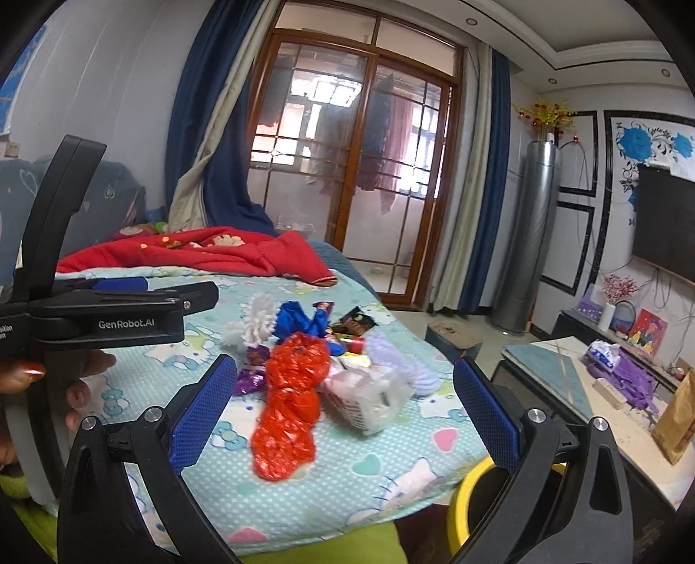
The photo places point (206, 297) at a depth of 0.5 feet.
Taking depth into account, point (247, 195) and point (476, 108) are 6.7 feet apart.
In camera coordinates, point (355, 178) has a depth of 6.2 feet.
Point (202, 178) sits 4.1 feet from the camera.
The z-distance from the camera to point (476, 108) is 5.7 feet.
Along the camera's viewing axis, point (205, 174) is 4.1 feet out.
